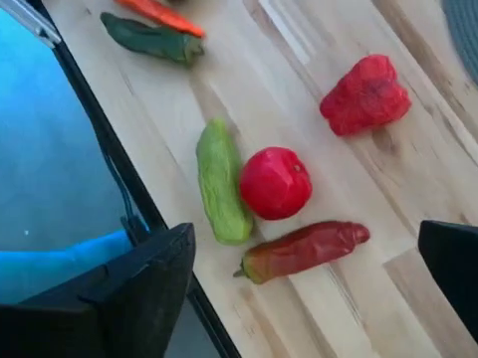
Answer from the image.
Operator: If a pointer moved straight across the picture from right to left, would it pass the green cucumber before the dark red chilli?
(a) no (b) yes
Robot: a
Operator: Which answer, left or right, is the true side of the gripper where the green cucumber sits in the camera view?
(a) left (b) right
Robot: a
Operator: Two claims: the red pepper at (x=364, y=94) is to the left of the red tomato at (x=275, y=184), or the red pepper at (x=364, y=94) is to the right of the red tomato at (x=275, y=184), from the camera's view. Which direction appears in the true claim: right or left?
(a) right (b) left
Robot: a
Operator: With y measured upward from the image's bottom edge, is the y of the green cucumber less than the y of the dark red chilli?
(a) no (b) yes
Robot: a
